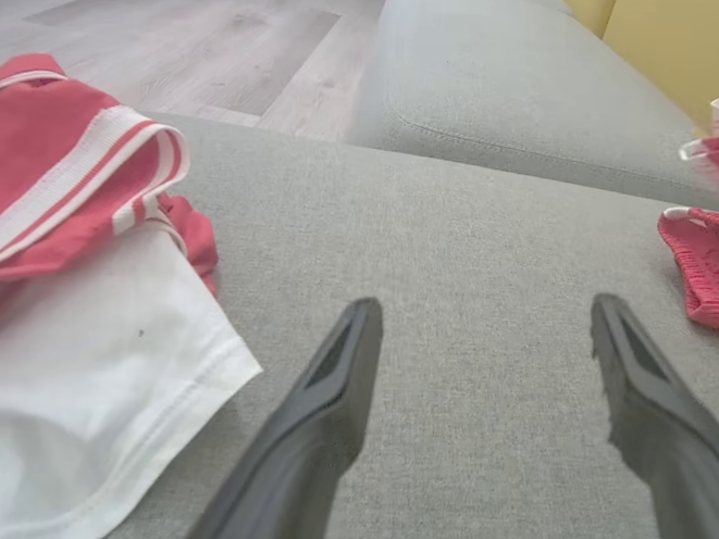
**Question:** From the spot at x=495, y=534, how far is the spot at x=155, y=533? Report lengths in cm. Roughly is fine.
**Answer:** 12

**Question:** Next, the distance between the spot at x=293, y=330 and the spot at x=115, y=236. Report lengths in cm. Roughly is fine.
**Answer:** 8

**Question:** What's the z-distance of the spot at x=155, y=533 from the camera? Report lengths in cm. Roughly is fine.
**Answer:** 19

